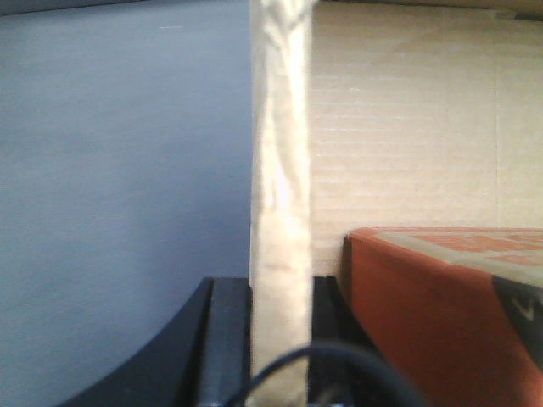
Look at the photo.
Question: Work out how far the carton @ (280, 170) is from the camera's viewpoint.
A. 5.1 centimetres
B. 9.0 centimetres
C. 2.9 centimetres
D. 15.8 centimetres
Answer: B. 9.0 centimetres

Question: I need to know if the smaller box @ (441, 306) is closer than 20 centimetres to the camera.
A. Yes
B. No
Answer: A. Yes

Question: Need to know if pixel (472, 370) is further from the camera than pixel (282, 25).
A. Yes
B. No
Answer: A. Yes

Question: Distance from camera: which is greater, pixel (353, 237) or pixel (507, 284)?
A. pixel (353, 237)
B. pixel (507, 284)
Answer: A. pixel (353, 237)

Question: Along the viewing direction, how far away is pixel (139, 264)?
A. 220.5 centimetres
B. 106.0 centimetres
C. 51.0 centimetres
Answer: C. 51.0 centimetres

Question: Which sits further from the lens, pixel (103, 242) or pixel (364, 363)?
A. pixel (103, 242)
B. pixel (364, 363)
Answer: A. pixel (103, 242)

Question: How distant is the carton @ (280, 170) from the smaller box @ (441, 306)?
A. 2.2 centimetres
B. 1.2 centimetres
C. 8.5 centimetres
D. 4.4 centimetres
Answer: C. 8.5 centimetres

